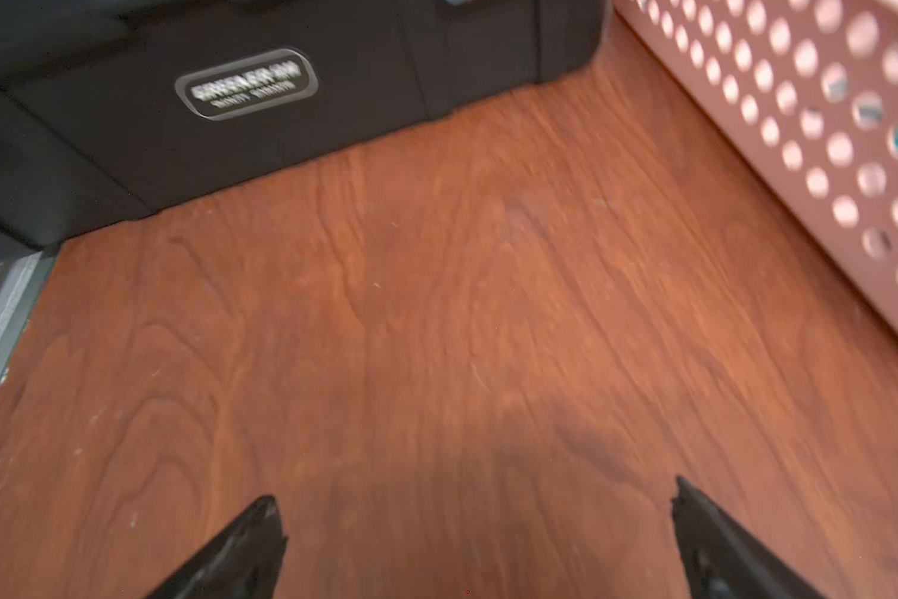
Relative to the TCP, is the white perforated basket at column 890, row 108 off to the right?
yes

Would the white perforated basket remain out ahead of the end effector after it moves 3 centimeters forward?
yes

Give the vertical distance between the gripper's pointing direction and the white perforated basket in the hand-mounted camera view. [cm] A rough figure will do. Count down as positive.
-8

